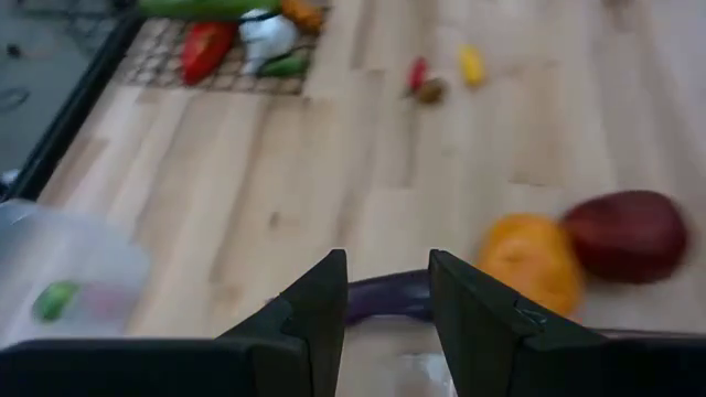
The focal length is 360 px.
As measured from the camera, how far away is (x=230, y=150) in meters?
0.387

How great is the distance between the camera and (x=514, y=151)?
1.126 feet

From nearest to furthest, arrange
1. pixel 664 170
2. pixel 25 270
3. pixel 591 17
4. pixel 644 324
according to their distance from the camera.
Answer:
pixel 644 324 < pixel 664 170 < pixel 25 270 < pixel 591 17

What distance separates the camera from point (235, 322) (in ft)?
0.991

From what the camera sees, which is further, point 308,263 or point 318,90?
point 318,90

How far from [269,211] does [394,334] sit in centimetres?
16.3

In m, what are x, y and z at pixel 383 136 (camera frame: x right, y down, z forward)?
(0.028, -0.068, 0.371)

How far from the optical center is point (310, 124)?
390 millimetres

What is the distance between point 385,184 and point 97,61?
41.4cm

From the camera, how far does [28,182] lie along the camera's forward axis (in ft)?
1.251

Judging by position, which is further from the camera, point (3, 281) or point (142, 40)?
point (142, 40)

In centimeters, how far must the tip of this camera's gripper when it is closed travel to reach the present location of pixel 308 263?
21.8

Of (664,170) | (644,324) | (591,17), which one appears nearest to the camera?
(644,324)

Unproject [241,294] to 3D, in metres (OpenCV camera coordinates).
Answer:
(-0.101, 0.082, 0.313)

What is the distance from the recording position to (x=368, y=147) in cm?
36.6

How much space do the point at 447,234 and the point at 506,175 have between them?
0.271ft

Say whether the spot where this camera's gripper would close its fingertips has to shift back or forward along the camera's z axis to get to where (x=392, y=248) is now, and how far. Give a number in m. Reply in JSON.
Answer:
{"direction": "forward", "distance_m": 0.205}

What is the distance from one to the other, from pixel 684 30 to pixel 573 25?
10.9 centimetres

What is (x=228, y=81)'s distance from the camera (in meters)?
0.435

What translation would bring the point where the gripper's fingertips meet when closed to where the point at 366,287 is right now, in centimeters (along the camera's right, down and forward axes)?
(-0.2, 4.5, 16.0)

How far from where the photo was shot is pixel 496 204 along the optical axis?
32.1 centimetres

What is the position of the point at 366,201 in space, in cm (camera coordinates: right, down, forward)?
(1.0, -0.1, 33.9)

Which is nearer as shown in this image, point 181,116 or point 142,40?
point 181,116

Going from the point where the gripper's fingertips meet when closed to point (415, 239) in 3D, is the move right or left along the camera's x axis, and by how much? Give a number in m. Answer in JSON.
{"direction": "right", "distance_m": 0.042}

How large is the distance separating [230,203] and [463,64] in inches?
11.46

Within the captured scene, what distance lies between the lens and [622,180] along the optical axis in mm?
316

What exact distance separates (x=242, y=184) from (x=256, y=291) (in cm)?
11.4
